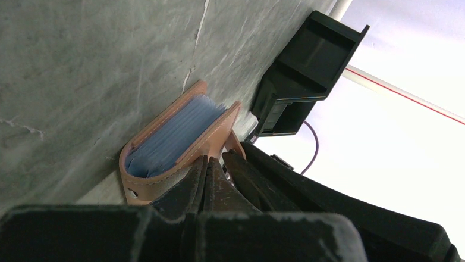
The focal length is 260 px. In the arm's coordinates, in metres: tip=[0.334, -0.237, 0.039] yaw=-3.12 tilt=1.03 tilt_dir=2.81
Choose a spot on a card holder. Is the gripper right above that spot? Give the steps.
Card holder: at (189, 133)
Where the gripper would land: (167, 134)
Offset right in the picture ≈ 0.002 m
Offset up in the picture ≈ 0.021 m
Picture right, in the arm's axes = (cos(yaw), sin(yaw)) = (cos(-3.12), sin(-3.12)) = (-1.000, -0.022)
Picture up, in the arm's axes = (-sin(yaw), cos(yaw)) = (0.022, -1.000)
Move = offset right × picture right + offset up × picture up = 0.002 × (-1.000, -0.022) + 0.021 × (0.022, -1.000) = (-0.002, -0.021) m
New position = tip + move = (0.334, -0.237) + (-0.002, -0.021) = (0.332, -0.258) m
Distance to move = √((-0.002)² + (-0.021)²) = 0.021 m
Lined up (within 0.02 m)? 0.021 ≥ 0.02, so no
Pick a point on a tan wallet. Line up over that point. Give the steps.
Tan wallet: at (143, 189)
Where the gripper would land: (167, 134)
Offset right in the picture ≈ -0.032 m
Offset up in the picture ≈ 0.027 m, after correcting for the viewing angle (in raw pixels, the point is below the landing spot)
Picture right, in the arm's axes = (cos(yaw), sin(yaw)) = (cos(-3.12), sin(-3.12)) = (-1.000, -0.022)
Picture up, in the arm's axes = (-sin(yaw), cos(yaw)) = (0.022, -1.000)
Move = offset right × picture right + offset up × picture up = -0.032 × (-1.000, -0.022) + 0.027 × (0.022, -1.000) = (0.033, -0.026) m
New position = tip + move = (0.334, -0.237) + (0.033, -0.026) = (0.367, -0.263) m
Distance to move = √(0.033² + (-0.026)²) = 0.042 m
Lined up already (within 0.02 m)? 0.042 ≥ 0.02, so no
